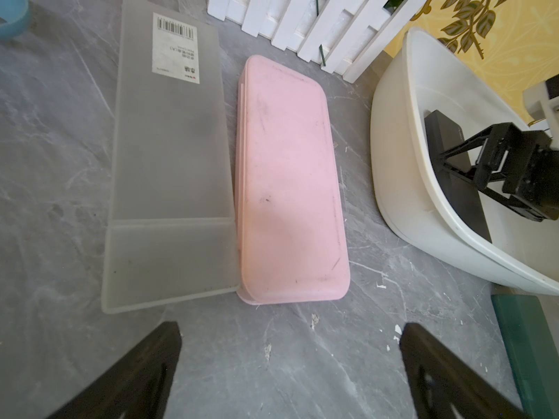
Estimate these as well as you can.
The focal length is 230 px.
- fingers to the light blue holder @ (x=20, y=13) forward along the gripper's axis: 9.8 cm
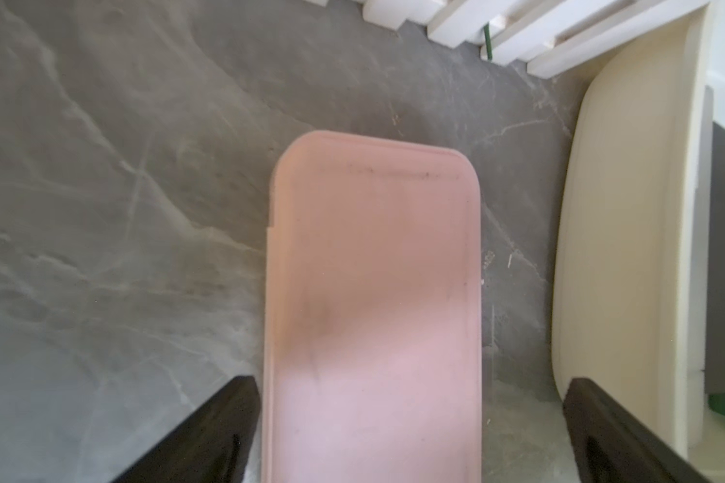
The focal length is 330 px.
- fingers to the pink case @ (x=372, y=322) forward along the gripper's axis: 2.9 cm
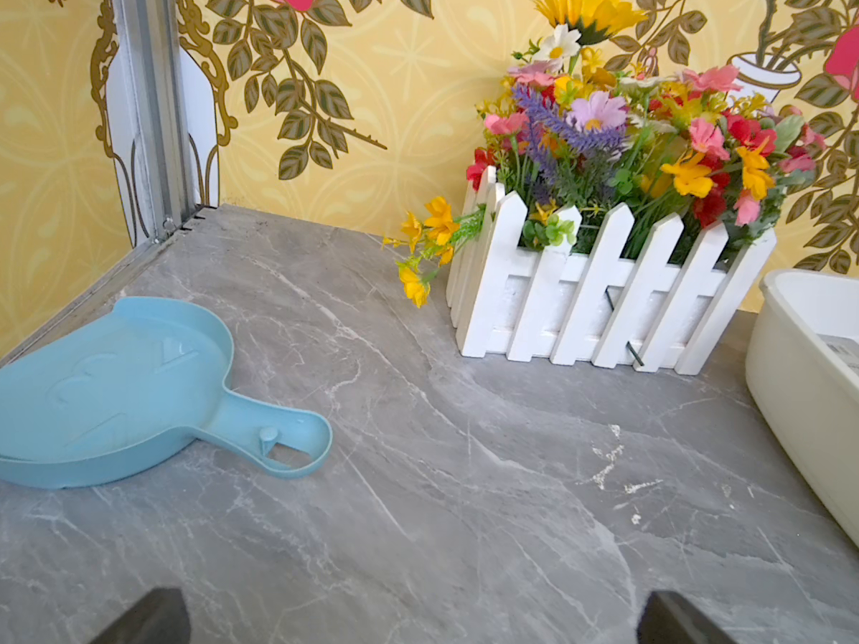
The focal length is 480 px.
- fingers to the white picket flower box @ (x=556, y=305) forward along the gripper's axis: 26.1 cm
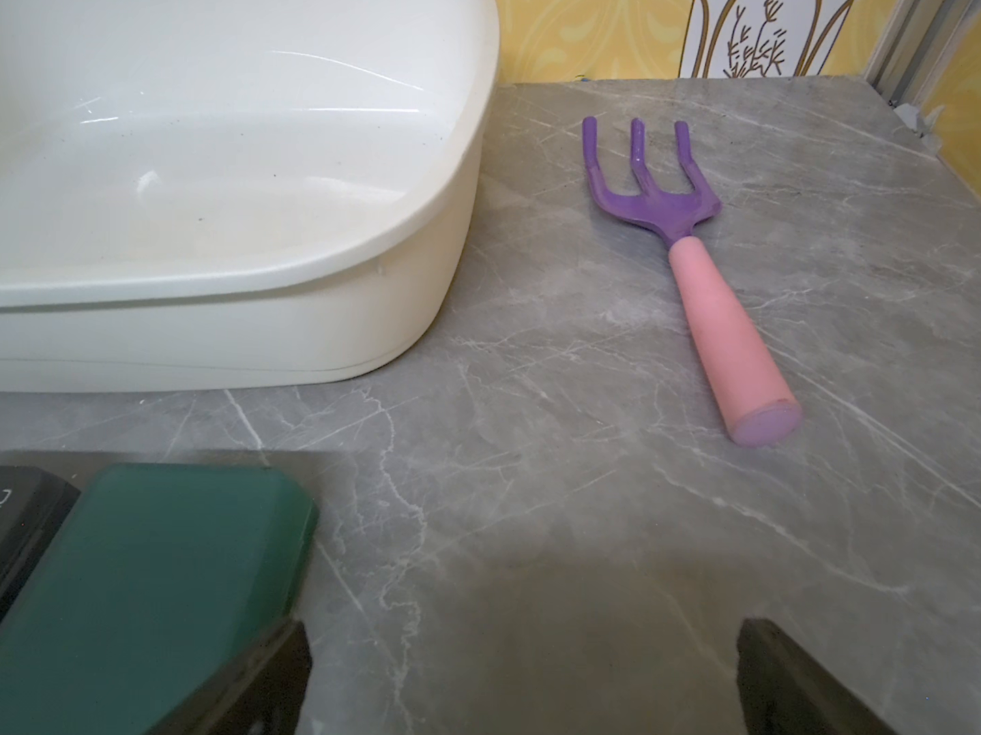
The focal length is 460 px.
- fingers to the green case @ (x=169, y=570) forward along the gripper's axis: 3.7 cm
